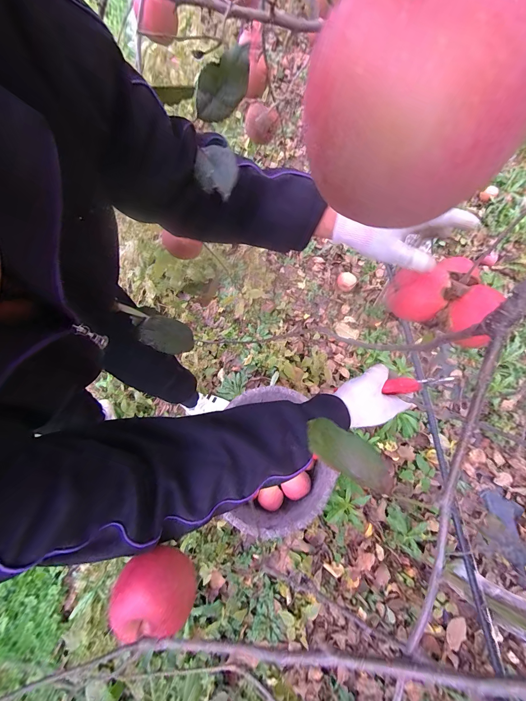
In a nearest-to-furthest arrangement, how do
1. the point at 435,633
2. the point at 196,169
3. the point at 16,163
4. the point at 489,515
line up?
the point at 16,163 → the point at 196,169 → the point at 435,633 → the point at 489,515

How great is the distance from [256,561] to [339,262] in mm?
1223

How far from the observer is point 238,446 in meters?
0.314

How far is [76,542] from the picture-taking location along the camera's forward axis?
0.713 ft

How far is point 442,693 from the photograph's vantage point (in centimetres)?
82.3

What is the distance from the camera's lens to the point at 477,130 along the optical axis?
0.079m

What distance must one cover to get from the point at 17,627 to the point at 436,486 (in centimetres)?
143.6

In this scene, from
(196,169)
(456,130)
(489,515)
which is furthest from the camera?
(489,515)

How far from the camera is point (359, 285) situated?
1.338 m

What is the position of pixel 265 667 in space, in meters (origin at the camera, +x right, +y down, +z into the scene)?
(0.008, 0.840, 0.790)

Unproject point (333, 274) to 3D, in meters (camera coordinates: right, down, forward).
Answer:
(0.322, -0.347, 1.371)

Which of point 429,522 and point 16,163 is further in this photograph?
point 429,522

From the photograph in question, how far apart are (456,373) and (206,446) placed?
1.140 meters

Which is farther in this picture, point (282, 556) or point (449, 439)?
point (449, 439)

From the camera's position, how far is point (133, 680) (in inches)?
30.23

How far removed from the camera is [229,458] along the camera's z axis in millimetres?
309

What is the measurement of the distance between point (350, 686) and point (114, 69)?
1.299 meters

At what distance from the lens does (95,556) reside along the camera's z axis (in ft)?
0.779

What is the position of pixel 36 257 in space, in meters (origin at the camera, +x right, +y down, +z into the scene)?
(-0.138, -0.057, 0.181)

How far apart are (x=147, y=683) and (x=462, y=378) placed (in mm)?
1337

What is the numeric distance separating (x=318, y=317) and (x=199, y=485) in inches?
41.33

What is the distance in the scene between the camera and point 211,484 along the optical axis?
30.1 cm

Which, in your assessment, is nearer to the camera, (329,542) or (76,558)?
(76,558)
